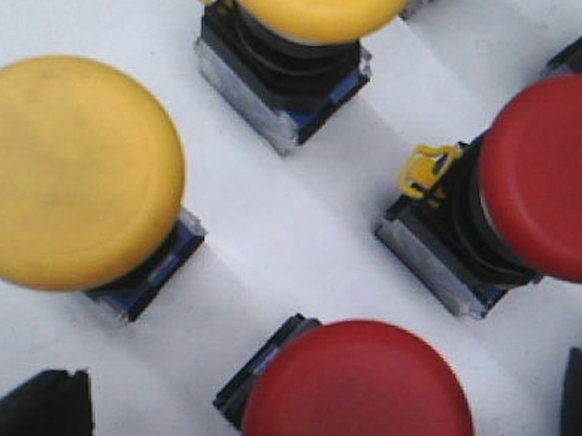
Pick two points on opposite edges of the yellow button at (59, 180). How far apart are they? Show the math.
Physical size: about 3.7 cm
Edges: (59, 57), (59, 288)
Size in pixels = 288 - 57 = 231 px
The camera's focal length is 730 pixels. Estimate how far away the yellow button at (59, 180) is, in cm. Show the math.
Depth = focal length * physical size / size in pixels = 730 * 3.7 / 231 = 11.7 cm
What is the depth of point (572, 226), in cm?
12.9
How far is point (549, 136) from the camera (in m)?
0.131
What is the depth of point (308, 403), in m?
0.116
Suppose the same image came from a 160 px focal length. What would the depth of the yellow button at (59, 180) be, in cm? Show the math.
Depth = focal length * physical size / size in pixels = 160 * 3.7 / 231 = 2.6 cm
